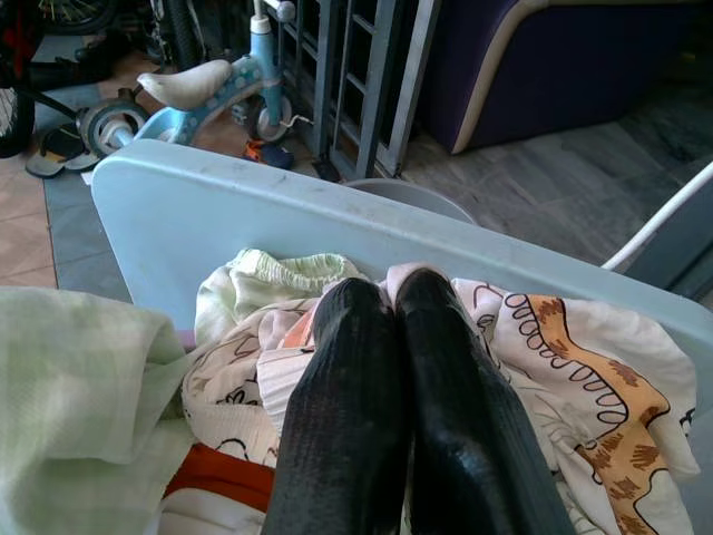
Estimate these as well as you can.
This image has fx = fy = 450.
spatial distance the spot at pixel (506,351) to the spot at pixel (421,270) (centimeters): 9
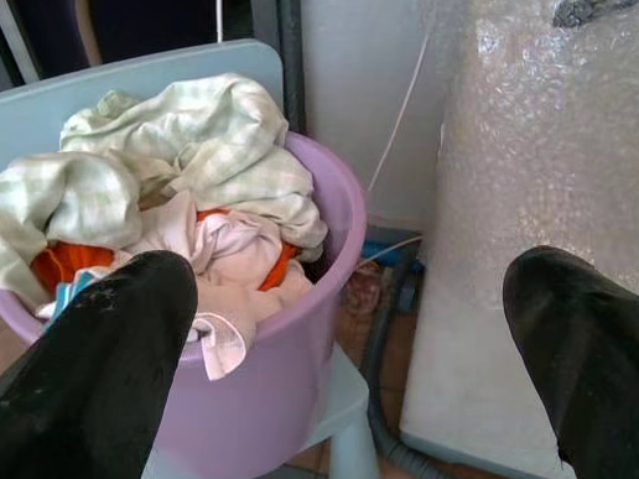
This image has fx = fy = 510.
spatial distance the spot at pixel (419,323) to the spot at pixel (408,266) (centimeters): 45
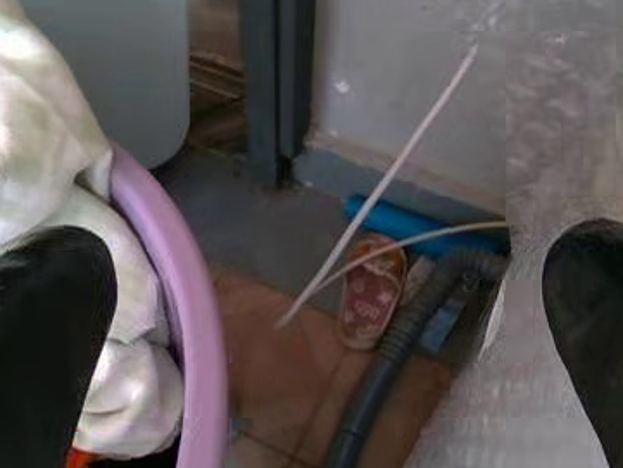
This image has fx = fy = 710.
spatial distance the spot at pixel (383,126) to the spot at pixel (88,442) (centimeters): 71
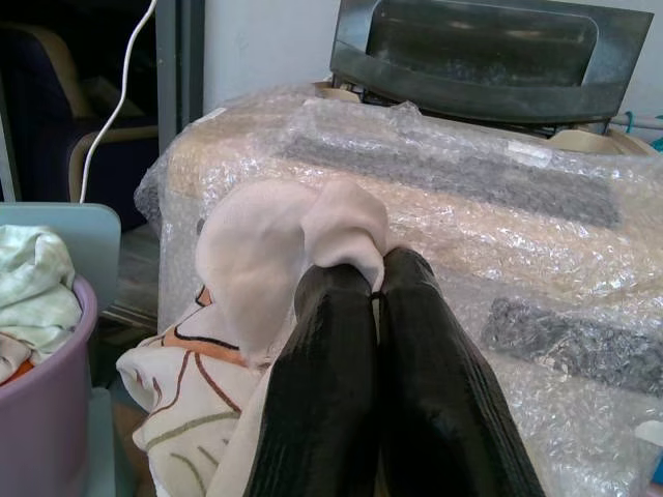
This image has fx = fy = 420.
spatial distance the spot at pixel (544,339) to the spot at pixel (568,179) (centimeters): 13
